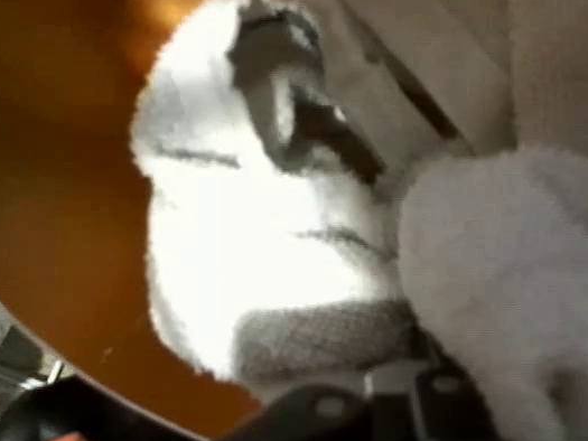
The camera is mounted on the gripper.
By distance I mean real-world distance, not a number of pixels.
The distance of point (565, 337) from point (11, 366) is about 0.368 m.
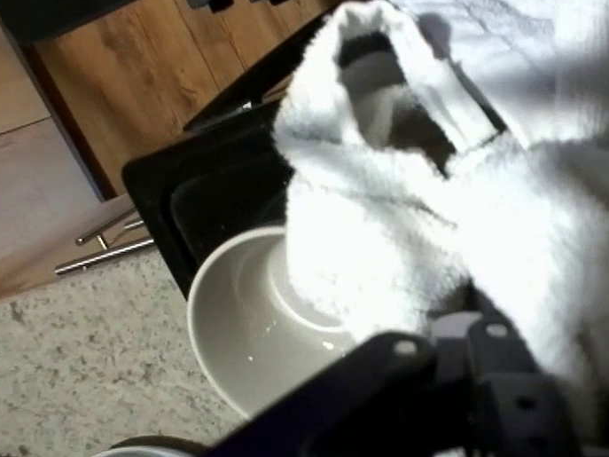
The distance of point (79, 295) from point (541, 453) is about 0.616 m.
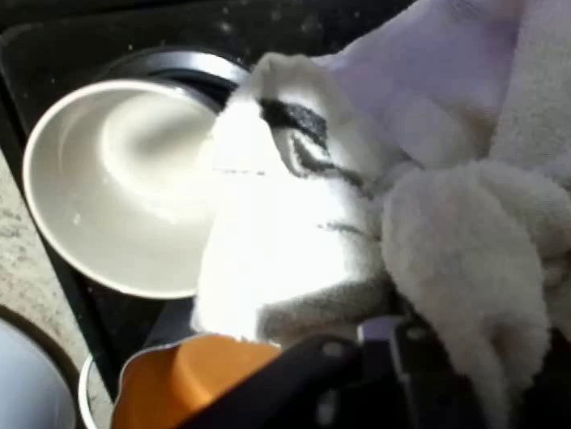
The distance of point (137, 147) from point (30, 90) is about 0.089 m.
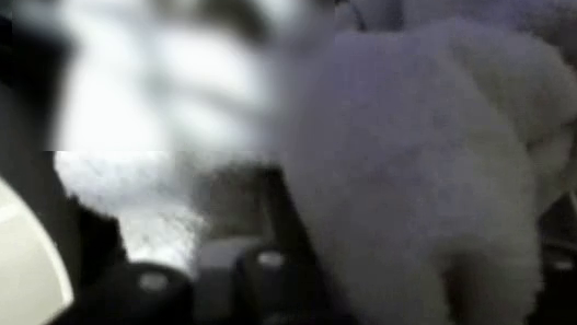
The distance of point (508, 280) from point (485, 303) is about 0.005 m.
